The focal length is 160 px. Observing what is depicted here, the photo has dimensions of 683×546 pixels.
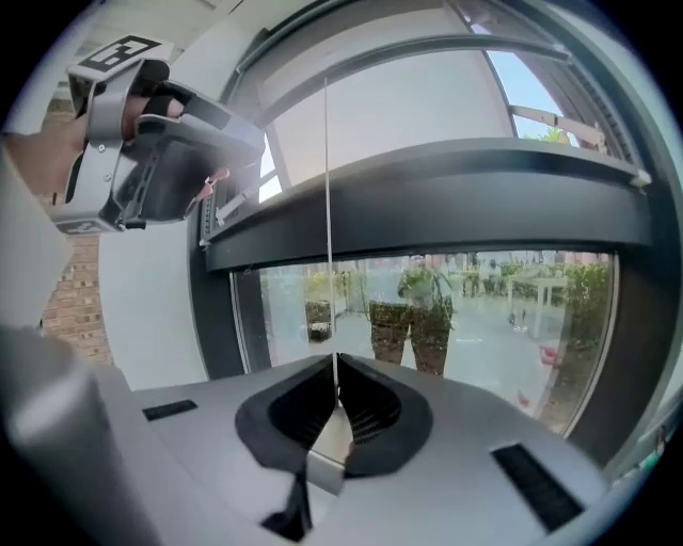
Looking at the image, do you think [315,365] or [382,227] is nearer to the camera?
[315,365]

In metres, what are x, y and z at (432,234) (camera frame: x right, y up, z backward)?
(0.080, 0.036, -0.129)

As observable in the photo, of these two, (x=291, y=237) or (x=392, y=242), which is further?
(x=291, y=237)

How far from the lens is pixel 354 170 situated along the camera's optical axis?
142 millimetres

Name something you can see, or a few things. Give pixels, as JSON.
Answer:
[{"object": "pull cord", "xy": [328, 257]}]

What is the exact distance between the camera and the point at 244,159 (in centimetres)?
11.1

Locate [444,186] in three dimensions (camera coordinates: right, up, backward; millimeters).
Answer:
(90, 78, -117)

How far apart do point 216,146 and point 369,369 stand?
0.19 m

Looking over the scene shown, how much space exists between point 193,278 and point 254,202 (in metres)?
0.32

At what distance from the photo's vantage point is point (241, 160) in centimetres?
11.0

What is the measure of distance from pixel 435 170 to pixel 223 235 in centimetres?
36.9

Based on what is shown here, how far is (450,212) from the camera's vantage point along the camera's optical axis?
119 mm

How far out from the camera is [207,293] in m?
0.37

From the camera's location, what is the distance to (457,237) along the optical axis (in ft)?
0.39

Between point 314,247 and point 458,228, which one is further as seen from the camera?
point 314,247

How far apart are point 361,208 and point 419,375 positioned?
149mm

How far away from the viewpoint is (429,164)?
11.6 cm

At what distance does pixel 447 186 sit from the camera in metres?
0.12
